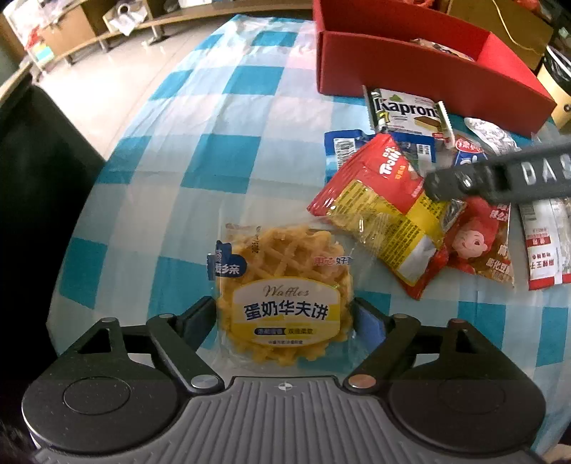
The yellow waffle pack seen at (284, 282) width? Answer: about 6.7cm
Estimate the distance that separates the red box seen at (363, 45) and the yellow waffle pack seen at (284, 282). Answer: about 19.7cm
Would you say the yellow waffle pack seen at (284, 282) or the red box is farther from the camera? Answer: the red box
